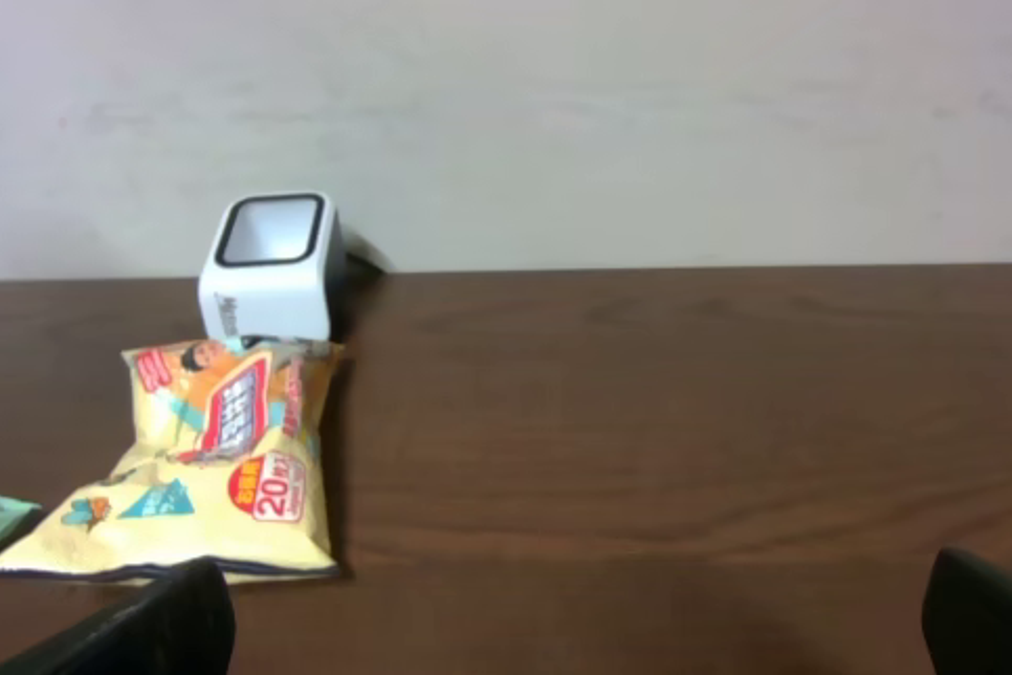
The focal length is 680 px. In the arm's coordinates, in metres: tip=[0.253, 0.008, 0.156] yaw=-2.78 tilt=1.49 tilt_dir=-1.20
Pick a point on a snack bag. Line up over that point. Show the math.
Snack bag: at (208, 491)
Where the gripper would land: below the picture
Offset right in the picture: about -0.166 m
Offset up in the picture: about 0.169 m
Picture right, in the arm's axes = (cos(yaw), sin(yaw)) = (cos(-2.78), sin(-2.78)) = (-0.935, -0.354)
Picture up, in the arm's axes = (-sin(yaw), cos(yaw)) = (0.354, -0.935)
Move = offset right * picture right + offset up * picture up = -0.166 * (-0.935, -0.354) + 0.169 * (0.354, -0.935) = (0.215, -0.099) m
New position = tip + move = (0.253, 0.008) + (0.215, -0.099) = (0.468, -0.091) m
Distance to move = sqrt(0.215^2 + (-0.099)^2) = 0.237 m
Lined up to begin with (within 0.02 m)? 0.237 >= 0.02, so no
